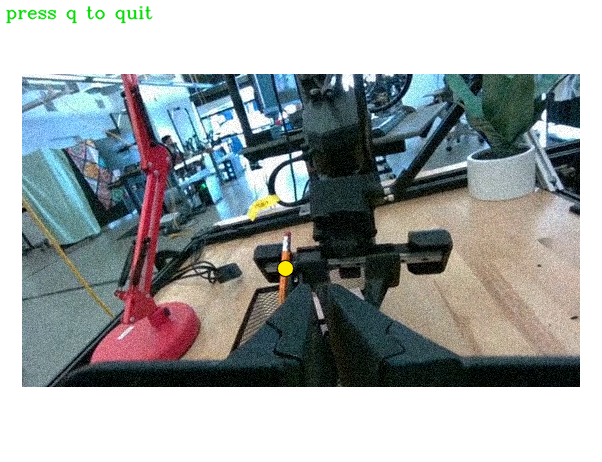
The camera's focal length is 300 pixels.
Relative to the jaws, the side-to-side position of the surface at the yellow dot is 1.4 centimeters left.
